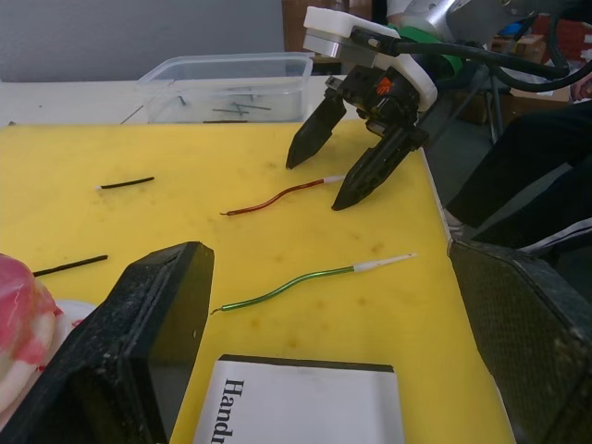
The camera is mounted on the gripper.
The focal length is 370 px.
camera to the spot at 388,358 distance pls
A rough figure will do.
Around 174 millimeters
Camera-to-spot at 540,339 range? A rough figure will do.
Around 63 millimeters
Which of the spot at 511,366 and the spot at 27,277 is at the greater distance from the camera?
The spot at 27,277
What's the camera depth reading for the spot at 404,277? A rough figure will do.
Around 214 millimeters
